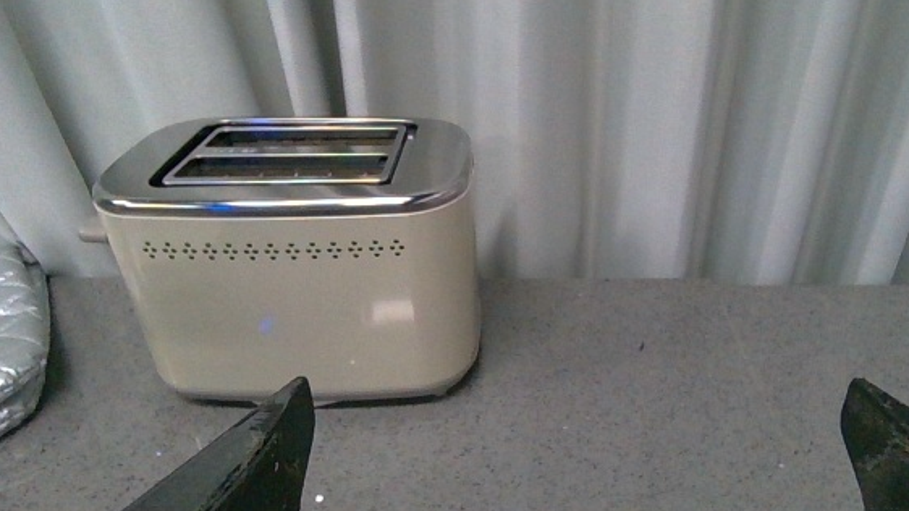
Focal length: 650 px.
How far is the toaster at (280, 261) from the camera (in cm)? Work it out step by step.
Real span ≈ 23.8 cm
Edges: (117, 261), (474, 261)
Apparent span = 474 − 117 = 357 px
Distance = focal length × real span ÷ apparent span = 650 × 23.8 ÷ 357 = 43.3 cm
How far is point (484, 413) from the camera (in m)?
0.491
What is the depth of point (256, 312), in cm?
43.8
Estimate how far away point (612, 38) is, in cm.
58.1
